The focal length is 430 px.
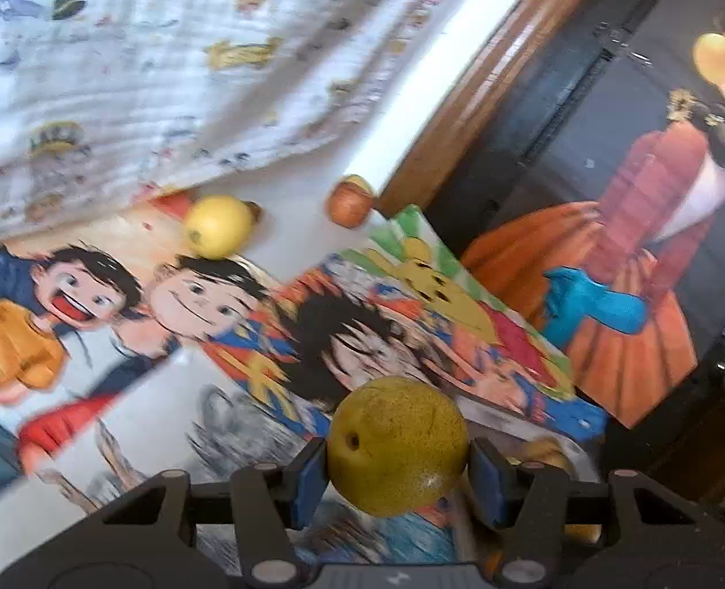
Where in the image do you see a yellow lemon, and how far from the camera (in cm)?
(219, 226), 31.2 cm

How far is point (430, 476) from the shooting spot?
11.7cm

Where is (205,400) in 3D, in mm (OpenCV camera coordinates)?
(-86, 55, 216)

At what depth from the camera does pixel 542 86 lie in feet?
2.393

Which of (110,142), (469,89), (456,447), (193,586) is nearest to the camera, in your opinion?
(193,586)

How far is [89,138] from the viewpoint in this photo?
19.3 cm

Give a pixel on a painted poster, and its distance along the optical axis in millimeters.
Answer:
[683, 222], 697 millimeters

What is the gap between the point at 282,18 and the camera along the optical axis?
25.3 centimetres

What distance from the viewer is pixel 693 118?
62.8 cm

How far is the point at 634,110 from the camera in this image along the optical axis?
2.215ft

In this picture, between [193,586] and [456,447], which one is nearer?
[193,586]

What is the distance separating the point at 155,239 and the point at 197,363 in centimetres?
13.8

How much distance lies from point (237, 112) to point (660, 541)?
14.21 inches

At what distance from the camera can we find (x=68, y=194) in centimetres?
20.6

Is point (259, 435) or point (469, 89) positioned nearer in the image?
point (259, 435)

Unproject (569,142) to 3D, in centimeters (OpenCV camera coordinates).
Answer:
(40.3, -31.6, 74.3)

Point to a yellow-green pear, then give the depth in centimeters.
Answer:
(397, 444), 11.9 centimeters

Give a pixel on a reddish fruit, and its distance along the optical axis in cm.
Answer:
(348, 209), 56.6 cm

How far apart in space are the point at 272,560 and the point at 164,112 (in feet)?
0.862

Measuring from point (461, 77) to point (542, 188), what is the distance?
12.43 inches

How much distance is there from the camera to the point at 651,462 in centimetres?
84.9
